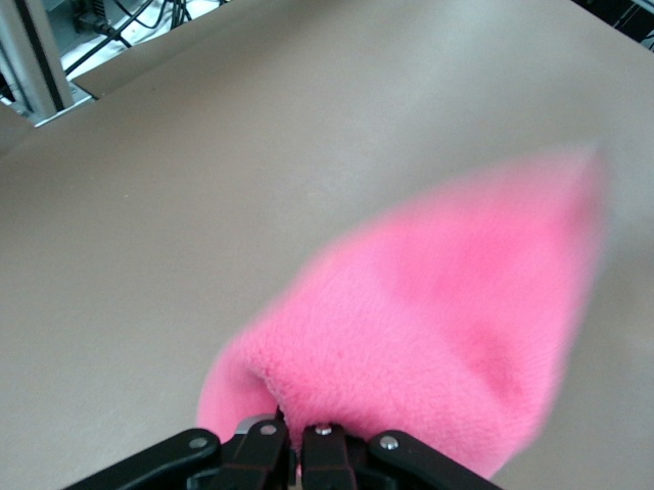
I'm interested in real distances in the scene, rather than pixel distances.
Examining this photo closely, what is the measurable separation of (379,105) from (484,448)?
554mm

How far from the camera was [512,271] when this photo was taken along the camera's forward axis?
0.211m

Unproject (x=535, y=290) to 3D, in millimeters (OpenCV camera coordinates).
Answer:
(107, 21, 204)

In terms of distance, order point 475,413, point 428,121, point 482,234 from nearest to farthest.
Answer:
point 475,413, point 482,234, point 428,121

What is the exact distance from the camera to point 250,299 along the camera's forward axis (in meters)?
0.399

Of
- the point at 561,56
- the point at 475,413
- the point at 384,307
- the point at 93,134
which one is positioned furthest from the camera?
the point at 561,56

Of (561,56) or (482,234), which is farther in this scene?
(561,56)

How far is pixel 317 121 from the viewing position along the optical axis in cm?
55.6

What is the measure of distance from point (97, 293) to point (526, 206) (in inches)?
14.24

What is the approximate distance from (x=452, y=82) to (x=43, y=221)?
650 millimetres

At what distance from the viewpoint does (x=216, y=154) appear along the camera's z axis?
476 millimetres

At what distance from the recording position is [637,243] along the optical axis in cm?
62.9

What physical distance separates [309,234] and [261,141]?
146mm

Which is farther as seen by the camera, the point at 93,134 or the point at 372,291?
the point at 93,134

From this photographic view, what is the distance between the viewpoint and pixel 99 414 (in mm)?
315

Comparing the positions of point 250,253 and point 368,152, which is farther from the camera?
point 368,152

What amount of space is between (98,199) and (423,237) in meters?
0.347

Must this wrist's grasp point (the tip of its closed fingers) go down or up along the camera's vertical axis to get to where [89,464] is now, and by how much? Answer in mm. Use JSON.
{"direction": "down", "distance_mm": 101}

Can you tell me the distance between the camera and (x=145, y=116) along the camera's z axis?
1.553 feet

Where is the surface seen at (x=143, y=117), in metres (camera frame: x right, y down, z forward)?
(-0.224, -0.158, 0.471)

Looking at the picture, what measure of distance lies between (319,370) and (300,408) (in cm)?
1.5

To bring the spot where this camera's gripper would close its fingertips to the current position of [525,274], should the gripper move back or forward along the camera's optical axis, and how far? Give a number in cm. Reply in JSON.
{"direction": "forward", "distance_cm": 4.6}

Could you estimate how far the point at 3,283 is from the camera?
34.2cm

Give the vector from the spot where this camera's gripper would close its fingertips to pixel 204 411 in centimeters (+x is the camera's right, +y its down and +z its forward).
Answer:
(-4.8, 1.3, 1.9)

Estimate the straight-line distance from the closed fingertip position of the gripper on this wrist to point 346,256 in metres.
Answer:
0.074

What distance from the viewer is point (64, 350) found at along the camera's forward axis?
1.084 ft

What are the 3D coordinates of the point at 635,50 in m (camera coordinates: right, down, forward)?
(0.788, -0.515, 1.018)
